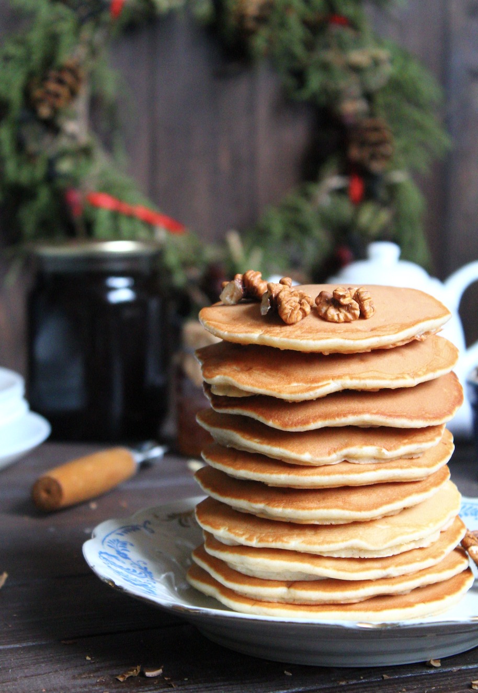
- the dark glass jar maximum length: 13.3 centimetres
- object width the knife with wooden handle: 2.2 centimetres
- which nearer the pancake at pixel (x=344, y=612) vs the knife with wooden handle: the pancake
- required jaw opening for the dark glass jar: 9.2 centimetres
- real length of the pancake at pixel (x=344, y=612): 10.9 centimetres
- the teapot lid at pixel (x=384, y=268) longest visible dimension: 6.1 centimetres
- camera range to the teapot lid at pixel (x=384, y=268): 69.9 centimetres
